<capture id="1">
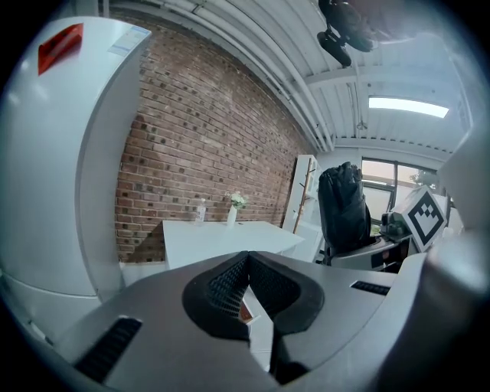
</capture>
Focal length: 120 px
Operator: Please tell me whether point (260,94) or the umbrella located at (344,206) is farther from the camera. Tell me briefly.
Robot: Farther: point (260,94)
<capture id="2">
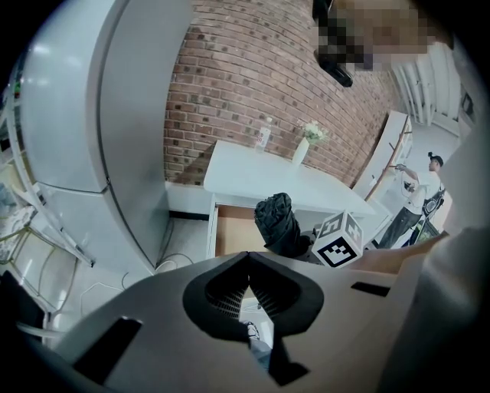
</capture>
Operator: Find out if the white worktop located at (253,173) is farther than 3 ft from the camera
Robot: No.
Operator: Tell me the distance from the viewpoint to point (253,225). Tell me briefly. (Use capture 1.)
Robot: 4.2 ft, roughly.
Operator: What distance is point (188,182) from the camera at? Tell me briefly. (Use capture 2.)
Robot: 2.8 ft from the camera.
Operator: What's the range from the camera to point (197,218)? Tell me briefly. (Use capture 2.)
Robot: Looks like 3.4 ft.
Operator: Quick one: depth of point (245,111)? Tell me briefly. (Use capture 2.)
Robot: About 2.1 ft.
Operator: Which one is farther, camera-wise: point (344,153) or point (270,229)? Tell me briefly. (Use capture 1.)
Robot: Point (344,153), I'd say.
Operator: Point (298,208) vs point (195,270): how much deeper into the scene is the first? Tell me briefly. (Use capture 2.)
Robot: Point (298,208) is 1.1 ft farther back.
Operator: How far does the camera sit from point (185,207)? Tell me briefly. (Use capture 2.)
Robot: Around 3.1 ft.
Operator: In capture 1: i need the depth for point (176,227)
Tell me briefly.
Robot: About 2.4 ft.
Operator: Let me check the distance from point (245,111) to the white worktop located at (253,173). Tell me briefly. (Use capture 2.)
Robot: About 1.7 ft, straight-line.
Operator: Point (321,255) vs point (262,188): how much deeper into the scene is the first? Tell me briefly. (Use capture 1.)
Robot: 2.5 ft farther.
